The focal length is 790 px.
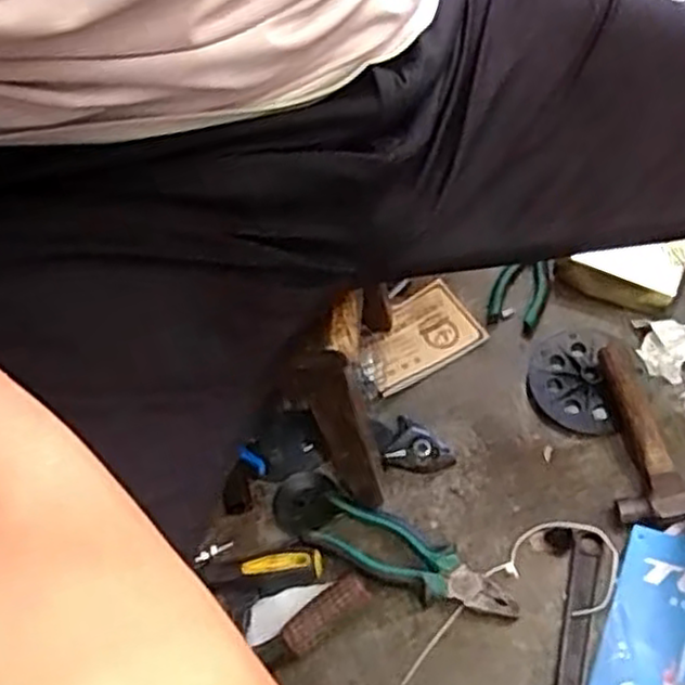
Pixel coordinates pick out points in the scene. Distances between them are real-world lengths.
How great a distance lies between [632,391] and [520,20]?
1.229 feet

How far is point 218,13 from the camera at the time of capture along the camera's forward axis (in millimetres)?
299

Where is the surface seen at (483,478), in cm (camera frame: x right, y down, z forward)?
(13.1, 12.5, 71.8)

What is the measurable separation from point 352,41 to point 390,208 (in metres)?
0.088

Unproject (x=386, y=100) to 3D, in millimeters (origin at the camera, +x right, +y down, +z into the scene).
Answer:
(21, -115, 375)

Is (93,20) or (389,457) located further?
(389,457)

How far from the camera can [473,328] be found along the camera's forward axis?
809 mm

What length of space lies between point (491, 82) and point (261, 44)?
19.2cm

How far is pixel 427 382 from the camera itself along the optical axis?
78.0 centimetres

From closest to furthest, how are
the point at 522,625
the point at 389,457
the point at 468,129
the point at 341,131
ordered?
the point at 341,131
the point at 468,129
the point at 522,625
the point at 389,457

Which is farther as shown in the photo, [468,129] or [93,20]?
[468,129]

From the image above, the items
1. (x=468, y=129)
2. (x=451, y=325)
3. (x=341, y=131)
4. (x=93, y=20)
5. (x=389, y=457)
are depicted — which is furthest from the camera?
(x=451, y=325)

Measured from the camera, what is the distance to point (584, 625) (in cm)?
62.3

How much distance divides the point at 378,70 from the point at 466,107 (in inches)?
3.50

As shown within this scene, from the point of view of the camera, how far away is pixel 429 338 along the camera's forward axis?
2.660ft

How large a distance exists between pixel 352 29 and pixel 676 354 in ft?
1.744

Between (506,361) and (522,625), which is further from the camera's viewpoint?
(506,361)

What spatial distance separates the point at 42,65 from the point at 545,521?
546mm

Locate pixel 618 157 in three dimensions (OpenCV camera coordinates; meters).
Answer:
(0.171, -0.114, 0.473)

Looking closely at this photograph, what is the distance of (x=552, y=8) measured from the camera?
1.556 ft

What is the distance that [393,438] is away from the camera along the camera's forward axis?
0.752 meters

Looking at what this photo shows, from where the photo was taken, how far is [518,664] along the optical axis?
0.625 m

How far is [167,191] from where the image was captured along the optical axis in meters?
0.376
